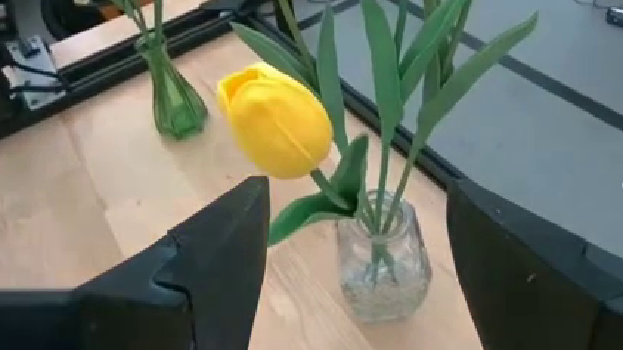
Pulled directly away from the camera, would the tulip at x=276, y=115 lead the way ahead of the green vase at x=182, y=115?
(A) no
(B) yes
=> A
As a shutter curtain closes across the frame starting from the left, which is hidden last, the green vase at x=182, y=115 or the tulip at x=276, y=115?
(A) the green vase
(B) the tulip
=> B
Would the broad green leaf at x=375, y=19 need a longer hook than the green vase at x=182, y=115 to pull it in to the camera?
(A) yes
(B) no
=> B
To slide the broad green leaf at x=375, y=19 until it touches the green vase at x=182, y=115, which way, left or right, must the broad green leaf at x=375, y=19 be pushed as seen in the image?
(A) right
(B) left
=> B
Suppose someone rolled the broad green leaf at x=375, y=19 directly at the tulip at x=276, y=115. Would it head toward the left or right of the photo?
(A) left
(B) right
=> A
